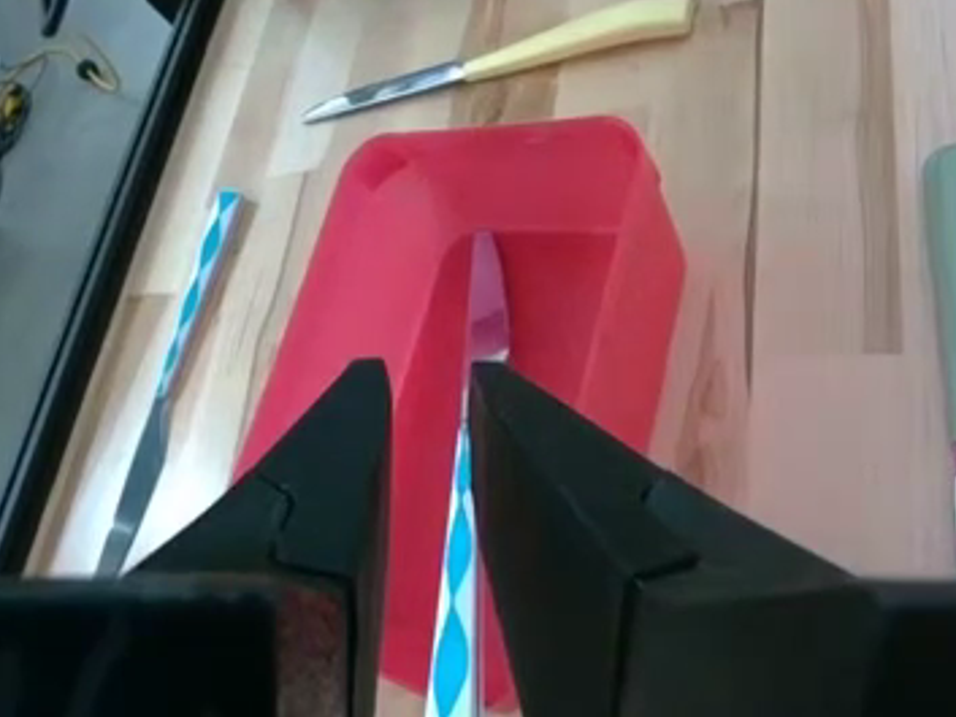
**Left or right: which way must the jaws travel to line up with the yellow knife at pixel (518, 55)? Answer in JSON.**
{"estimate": "right"}

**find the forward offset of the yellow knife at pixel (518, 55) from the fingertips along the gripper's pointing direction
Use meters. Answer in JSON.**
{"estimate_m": 0.317}

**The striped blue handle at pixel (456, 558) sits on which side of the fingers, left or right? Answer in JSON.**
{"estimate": "right"}

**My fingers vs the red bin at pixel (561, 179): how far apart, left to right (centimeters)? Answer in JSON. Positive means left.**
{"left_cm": -6.8}

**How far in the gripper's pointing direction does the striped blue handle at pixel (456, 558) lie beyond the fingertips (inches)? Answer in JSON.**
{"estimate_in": 4.3}

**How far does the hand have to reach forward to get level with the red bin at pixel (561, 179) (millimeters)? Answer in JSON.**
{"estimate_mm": 218}

